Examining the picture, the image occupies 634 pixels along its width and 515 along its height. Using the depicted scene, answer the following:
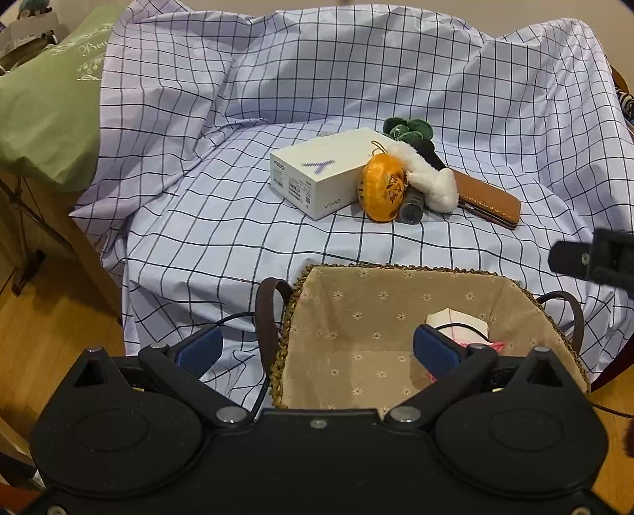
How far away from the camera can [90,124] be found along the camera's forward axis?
0.261 meters

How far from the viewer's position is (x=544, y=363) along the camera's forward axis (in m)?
0.072

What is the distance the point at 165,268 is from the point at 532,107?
68.6 cm

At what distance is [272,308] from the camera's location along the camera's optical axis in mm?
190

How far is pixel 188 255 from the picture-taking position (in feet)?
1.014

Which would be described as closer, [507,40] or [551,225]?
[551,225]

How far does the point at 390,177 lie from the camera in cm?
30.9

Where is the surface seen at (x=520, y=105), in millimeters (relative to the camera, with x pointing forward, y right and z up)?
(428, 397, 304)

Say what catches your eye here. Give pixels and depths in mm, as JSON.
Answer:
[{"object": "orange pouch", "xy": [382, 186], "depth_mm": 307}, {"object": "green plush", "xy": [404, 129], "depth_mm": 416}, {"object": "dark bottle", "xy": [411, 206], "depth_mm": 322}, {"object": "white phone box", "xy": [317, 174], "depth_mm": 311}, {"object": "brown leather case", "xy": [487, 198], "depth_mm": 365}, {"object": "white plush toy", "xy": [427, 178], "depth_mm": 333}]

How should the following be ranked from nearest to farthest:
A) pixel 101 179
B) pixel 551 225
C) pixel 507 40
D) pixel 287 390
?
pixel 287 390
pixel 101 179
pixel 551 225
pixel 507 40

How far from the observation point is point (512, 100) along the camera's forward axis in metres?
0.426

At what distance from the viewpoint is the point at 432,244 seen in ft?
1.027

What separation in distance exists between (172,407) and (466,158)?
580 mm

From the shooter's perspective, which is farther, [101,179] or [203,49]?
[203,49]

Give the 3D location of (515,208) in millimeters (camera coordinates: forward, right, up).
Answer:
(354, 280, 72)

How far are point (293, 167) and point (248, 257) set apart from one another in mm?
113

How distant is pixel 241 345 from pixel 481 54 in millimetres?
627

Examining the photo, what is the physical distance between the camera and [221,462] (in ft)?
0.145
